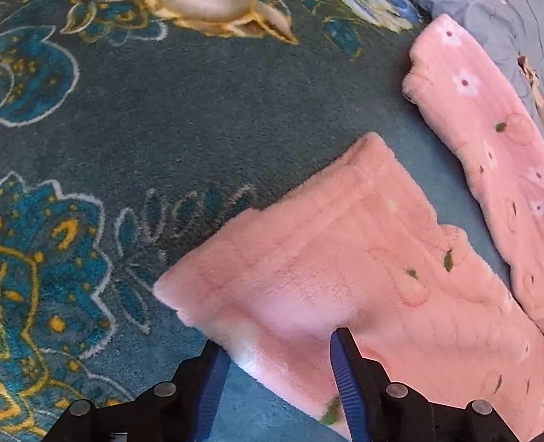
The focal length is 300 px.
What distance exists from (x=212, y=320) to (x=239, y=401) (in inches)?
1.87

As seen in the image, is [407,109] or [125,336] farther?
[407,109]

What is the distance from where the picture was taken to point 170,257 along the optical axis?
0.392 ft

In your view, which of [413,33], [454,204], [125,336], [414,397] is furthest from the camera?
[413,33]

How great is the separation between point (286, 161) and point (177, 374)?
0.378 feet

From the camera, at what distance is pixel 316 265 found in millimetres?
121

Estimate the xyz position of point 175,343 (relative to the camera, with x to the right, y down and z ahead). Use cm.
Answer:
(-4.1, 5.0, 11.1)

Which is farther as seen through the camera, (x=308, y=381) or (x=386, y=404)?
(x=308, y=381)

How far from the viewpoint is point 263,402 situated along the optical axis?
0.119 m

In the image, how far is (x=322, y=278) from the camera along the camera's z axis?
0.395 ft

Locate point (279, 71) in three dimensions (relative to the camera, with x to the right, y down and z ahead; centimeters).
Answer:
(0.4, -9.6, 17.0)

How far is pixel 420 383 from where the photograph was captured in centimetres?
13.4

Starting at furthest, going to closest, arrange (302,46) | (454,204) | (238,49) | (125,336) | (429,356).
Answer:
(454,204)
(302,46)
(238,49)
(429,356)
(125,336)

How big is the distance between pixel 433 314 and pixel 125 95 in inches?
8.01

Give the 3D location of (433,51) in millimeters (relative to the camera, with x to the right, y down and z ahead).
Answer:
(153, -170, 221)

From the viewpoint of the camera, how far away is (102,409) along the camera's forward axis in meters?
0.060

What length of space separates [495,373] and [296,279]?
0.694 ft

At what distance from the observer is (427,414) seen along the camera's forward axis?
5.6 cm

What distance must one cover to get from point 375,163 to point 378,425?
0.132 m

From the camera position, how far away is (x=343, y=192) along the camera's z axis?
0.460 ft

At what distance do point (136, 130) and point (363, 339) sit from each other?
0.480ft

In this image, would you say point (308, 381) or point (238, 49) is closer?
point (308, 381)

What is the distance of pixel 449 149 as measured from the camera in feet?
0.736
